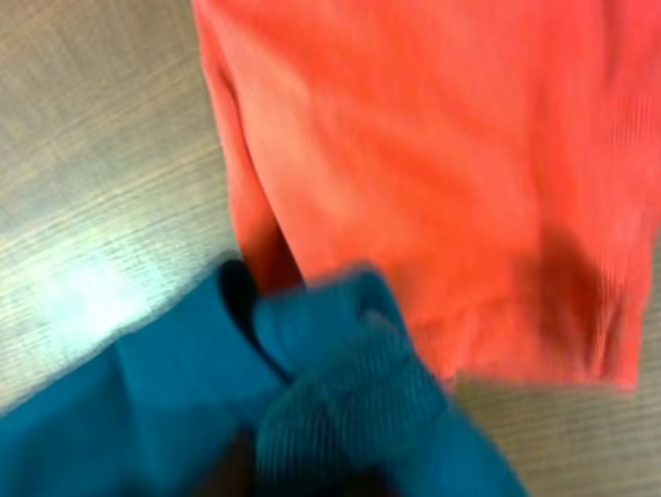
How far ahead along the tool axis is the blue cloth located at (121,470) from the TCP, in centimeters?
around 4.8 cm
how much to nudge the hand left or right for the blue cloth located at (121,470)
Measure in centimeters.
left 6.1 cm
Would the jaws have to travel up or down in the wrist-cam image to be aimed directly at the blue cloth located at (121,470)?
down
